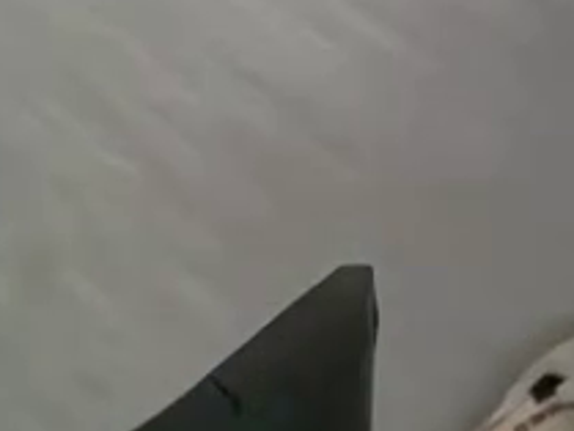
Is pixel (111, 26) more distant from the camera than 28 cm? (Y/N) N.
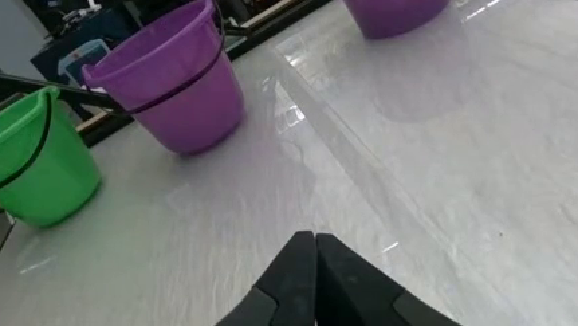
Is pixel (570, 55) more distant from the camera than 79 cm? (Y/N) N.
